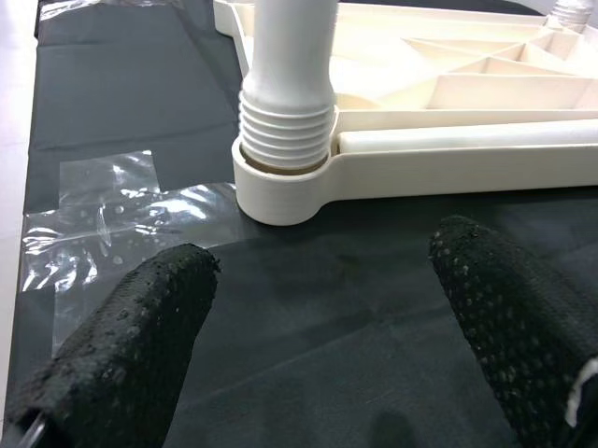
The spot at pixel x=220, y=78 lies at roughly 30.7cm from the camera.
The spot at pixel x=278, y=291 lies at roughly 16.8cm from the camera.
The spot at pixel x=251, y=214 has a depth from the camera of 19.4cm.
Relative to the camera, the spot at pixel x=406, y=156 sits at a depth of 20.1cm.
